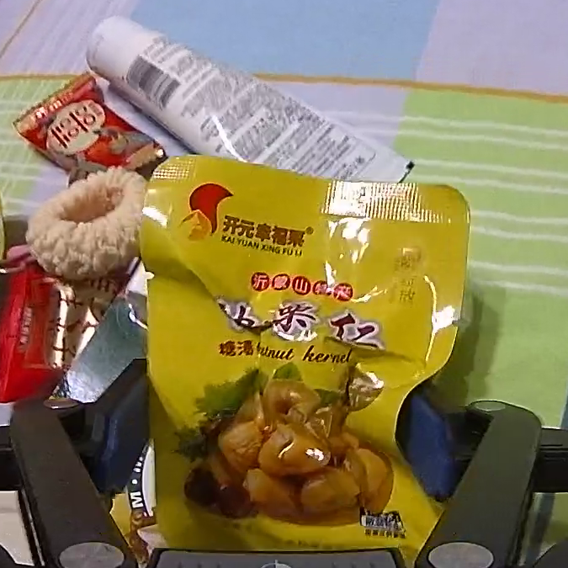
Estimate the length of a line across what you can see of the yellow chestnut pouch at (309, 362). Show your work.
Real span ≈ 6.0 cm
Edges: (148, 347), (432, 374)
Span in the image = √((432 - 148)² + (374 - 347)²) = 285 px
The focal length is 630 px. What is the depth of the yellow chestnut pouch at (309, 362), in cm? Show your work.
Depth = focal length × real span / span in the image = 630 × 6.0 / 285 = 13.3 cm
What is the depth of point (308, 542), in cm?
12.0
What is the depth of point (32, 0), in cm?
33.2
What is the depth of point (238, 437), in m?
0.13
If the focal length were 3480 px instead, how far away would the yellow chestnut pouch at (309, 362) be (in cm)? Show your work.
Depth = focal length × real span / span in the image = 3480 × 6.0 / 285 = 73.3 cm
